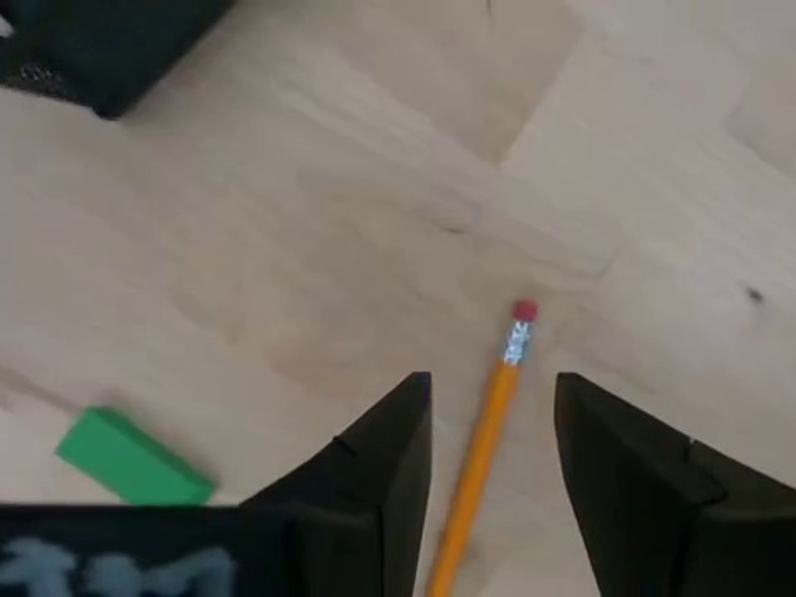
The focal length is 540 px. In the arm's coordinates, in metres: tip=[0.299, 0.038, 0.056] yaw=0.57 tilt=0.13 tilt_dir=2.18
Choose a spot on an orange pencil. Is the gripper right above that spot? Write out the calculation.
Orange pencil: pixel (524, 314)
Going straight down, the gripper lands at: (474, 311)
Gap right in the image ≈ 0.017 m
Gap up in the image ≈ 0.000 m
Image right, in the arm's axes = (cos(yaw), sin(yaw)) = (cos(0.57), sin(0.57)) = (0.842, 0.540)
Image up, in the arm's axes = (-sin(yaw), cos(yaw)) = (-0.540, 0.842)
Move = gap right × image right + gap up × image up = 0.017 × (0.842, 0.540) + 0.000 × (-0.540, 0.842) = (0.014, 0.009) m
Target = tip + move = (0.299, 0.038) + (0.014, 0.009) = (0.313, 0.047) m
Length of the move = √(0.014² + 0.009²) = 0.017 m
Lined up (within 0.02 m)? 0.017 < 0.02, so yes
